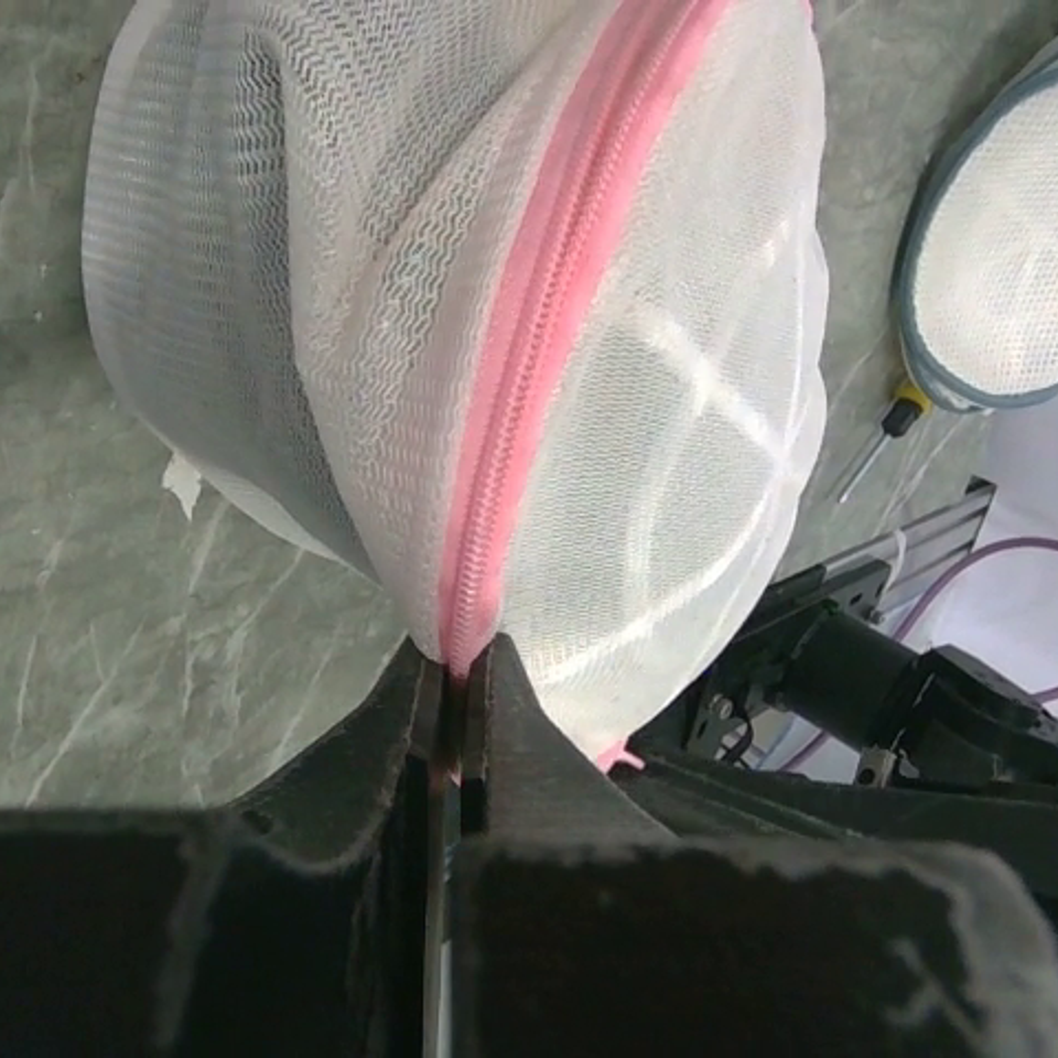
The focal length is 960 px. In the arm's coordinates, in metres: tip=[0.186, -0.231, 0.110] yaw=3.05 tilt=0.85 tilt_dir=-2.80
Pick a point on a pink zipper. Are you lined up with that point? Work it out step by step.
Pink zipper: pixel (649, 49)
Spot straight below the gripper: (150, 440)
Gap right in the picture ≈ 0.022 m
Gap up in the picture ≈ 0.083 m
Picture right, in the arm's axes = (cos(yaw), sin(yaw)) = (cos(3.05), sin(3.05)) = (-0.996, 0.091)
Picture up, in the arm's axes = (-sin(yaw), cos(yaw)) = (-0.091, -0.996)
Move = gap right × picture right + gap up × picture up = 0.022 × (-0.996, 0.091) + 0.083 × (-0.091, -0.996) = (-0.029, -0.081) m
New position = tip + move = (0.186, -0.231) + (-0.029, -0.081) = (0.157, -0.312) m
Length of the move = √((-0.029)² + (-0.081)²) = 0.086 m
Lined up (within 0.02 m)? 0.086 ≥ 0.02, so no
